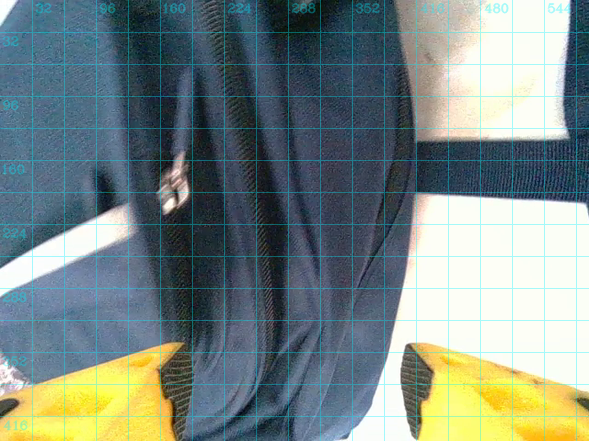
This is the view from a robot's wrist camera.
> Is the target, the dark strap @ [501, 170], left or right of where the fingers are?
Right.
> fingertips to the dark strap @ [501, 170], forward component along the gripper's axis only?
7.5 centimeters.
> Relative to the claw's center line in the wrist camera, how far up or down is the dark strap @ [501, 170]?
2.8 centimeters up.
